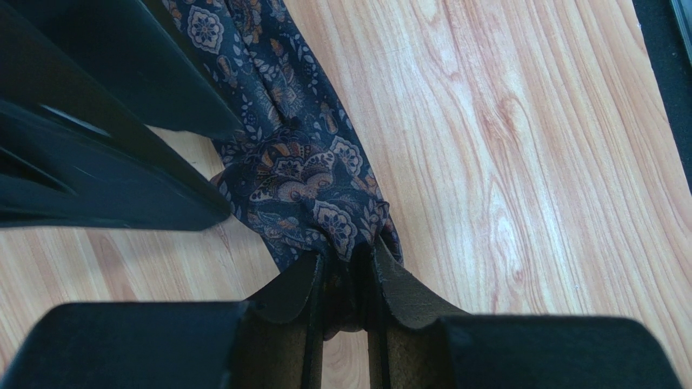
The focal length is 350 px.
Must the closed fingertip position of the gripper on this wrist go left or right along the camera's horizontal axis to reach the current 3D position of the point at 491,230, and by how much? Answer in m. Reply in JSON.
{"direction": "right", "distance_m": 0.063}

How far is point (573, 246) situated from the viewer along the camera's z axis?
0.151 meters

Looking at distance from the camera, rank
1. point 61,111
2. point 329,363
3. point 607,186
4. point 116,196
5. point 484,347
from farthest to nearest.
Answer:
point 329,363 > point 607,186 > point 116,196 > point 61,111 > point 484,347

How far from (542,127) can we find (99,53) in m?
0.166

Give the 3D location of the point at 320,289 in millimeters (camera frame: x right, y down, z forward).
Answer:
(-8, 24, 92)

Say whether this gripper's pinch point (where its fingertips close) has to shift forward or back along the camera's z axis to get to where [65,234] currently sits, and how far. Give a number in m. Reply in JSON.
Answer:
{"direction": "forward", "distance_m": 0.035}

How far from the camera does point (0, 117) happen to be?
6.5 centimetres

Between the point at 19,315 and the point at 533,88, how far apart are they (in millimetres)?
288

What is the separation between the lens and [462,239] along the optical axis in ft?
0.515

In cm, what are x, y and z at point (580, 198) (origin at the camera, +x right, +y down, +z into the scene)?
(9.8, 0.0, 14.9)

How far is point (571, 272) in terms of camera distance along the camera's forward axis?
152 mm

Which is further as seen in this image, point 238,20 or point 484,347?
point 238,20

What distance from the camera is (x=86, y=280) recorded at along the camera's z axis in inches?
7.30

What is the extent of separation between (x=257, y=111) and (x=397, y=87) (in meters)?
0.063

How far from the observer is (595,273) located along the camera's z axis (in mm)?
150

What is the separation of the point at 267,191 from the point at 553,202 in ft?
0.393

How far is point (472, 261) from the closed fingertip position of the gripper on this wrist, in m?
0.057

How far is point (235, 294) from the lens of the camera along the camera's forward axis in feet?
0.572

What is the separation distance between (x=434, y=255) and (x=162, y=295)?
0.139 metres

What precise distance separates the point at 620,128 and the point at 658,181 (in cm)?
2.7

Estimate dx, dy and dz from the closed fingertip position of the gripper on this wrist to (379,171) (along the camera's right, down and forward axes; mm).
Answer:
(14, -31, 10)

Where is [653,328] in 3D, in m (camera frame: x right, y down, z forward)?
(0.130, 0.056, 0.149)

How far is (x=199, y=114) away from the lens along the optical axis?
0.128 m

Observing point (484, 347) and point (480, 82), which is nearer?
point (484, 347)

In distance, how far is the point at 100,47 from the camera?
0.353 ft

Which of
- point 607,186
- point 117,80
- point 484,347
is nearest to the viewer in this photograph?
point 484,347
